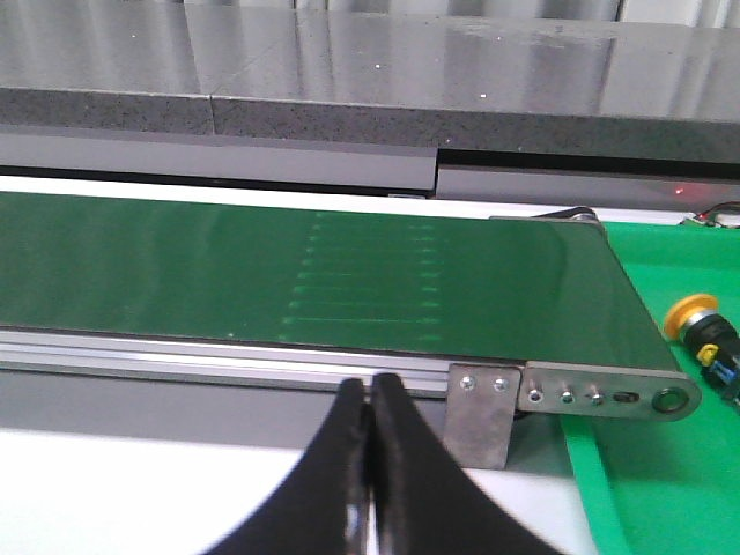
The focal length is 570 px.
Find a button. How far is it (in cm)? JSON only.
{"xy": [696, 316], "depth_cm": 36.9}
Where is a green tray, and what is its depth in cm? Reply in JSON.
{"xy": [649, 485], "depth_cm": 29.0}
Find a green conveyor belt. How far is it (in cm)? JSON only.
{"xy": [347, 279], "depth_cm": 32.6}
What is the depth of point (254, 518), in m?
0.068
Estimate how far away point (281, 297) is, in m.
0.309
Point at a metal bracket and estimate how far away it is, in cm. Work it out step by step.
Location: (485, 411)
Edge pixels: (445, 412), (512, 420)
Span in the image = √((512 - 445)² + (420 - 412)²) = 67 px
Physical span ≈ 3.4 cm
Distance from the camera = focal length · physical span / span in the image = 570 · 3.4 / 67 = 28.9 cm
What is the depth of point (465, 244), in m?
0.361
